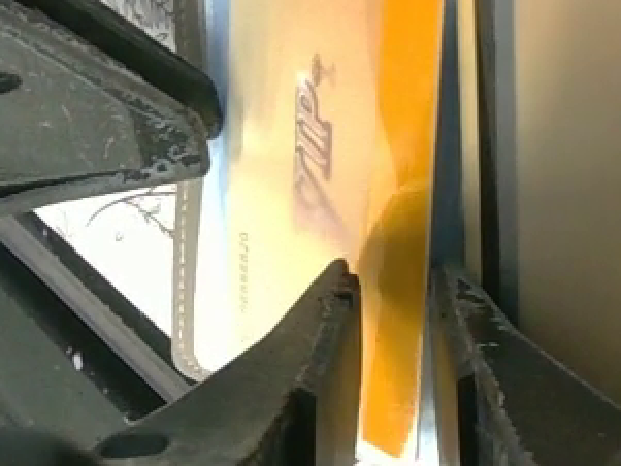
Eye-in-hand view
> Please give distance of the point at column 13, row 300 from the point at column 277, row 5. I need it in mm. Reply in plain English.
Straight-line distance, the point at column 13, row 300 to the point at column 277, row 5: 163 mm.
> What's farther from the viewpoint: the point at column 574, row 442 or the point at column 545, row 203? Answer in a sentence.
Between the point at column 574, row 442 and the point at column 545, row 203, the object deeper in the scene is the point at column 545, row 203.
> how far away is the point at column 215, row 349 from the camera in this shot
I need it in mm. Answer in a sentence.
The image puts the point at column 215, row 349 at a depth of 207 mm.
